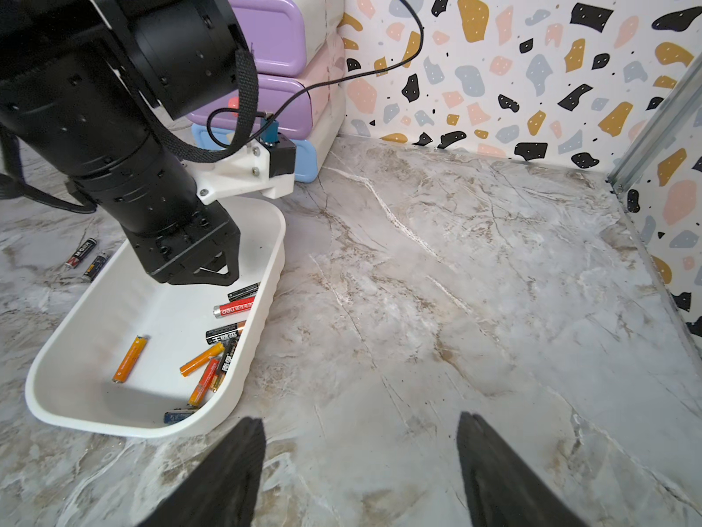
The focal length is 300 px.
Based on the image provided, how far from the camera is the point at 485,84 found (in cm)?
49.6

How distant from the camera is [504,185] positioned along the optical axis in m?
0.492

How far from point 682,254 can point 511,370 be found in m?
0.352

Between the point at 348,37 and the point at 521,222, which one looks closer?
the point at 521,222

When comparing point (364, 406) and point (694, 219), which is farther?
point (694, 219)

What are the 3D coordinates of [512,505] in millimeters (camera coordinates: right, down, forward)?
(35, 49, 63)

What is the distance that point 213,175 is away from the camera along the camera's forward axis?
0.769 ft

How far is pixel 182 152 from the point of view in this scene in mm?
198

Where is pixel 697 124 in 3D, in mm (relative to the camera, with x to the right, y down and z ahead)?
(523, -195, 422)

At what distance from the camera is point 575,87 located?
1.529 feet

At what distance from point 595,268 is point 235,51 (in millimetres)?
471

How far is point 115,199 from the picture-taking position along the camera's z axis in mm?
189

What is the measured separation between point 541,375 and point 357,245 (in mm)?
258

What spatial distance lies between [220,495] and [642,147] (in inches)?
28.14

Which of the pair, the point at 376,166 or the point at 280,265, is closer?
the point at 280,265

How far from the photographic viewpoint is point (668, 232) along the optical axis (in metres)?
0.441

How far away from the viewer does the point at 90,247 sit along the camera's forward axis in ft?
1.327
